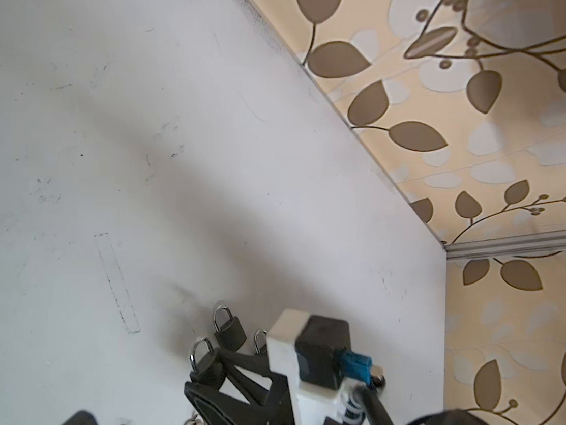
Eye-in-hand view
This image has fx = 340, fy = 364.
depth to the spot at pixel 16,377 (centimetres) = 23.5
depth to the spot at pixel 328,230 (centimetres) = 55.6
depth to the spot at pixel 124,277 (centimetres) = 30.5
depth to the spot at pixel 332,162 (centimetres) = 60.2
